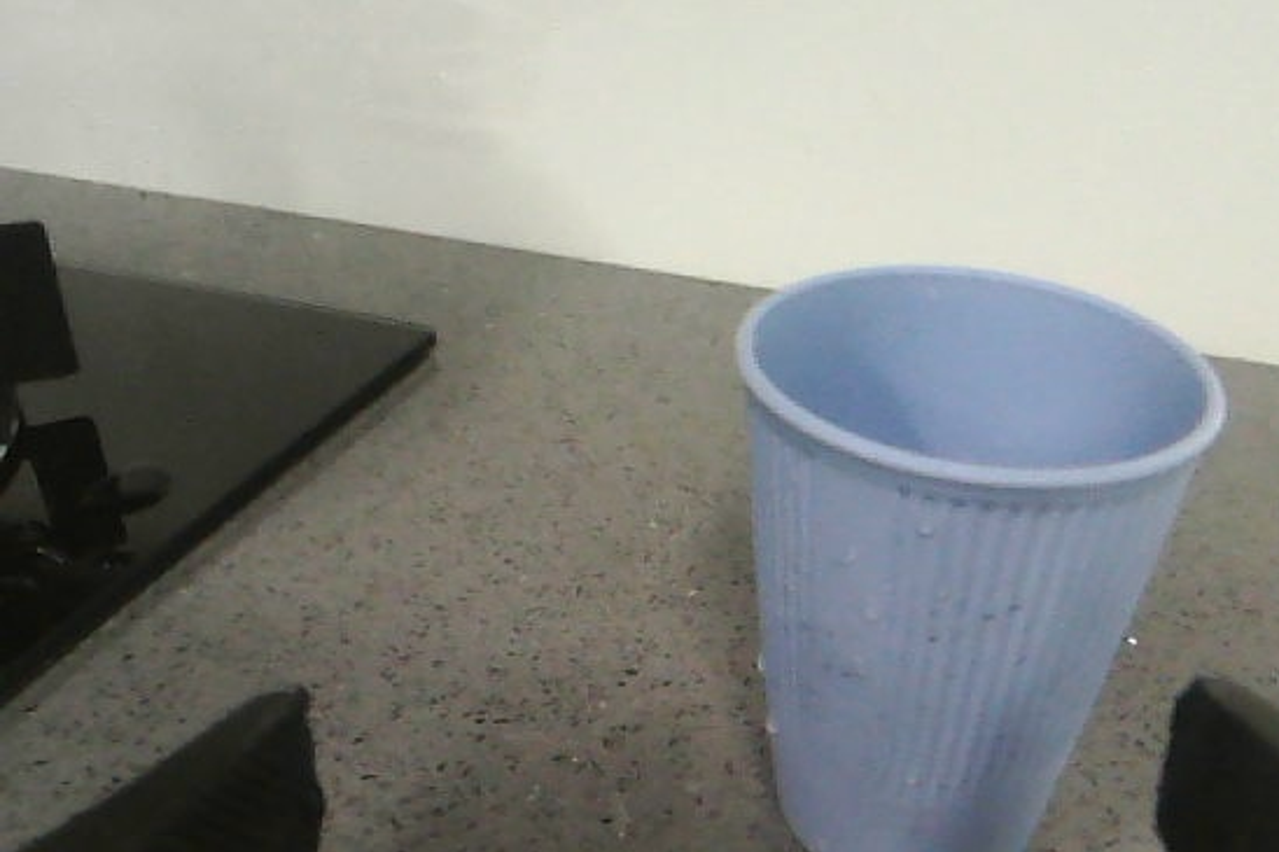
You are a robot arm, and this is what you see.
In the real world, how wide is the pale blue ribbed cup?
Answer:
About 2.7 inches
How long is the pale blue ribbed cup physically?
Answer:
About 4.7 inches
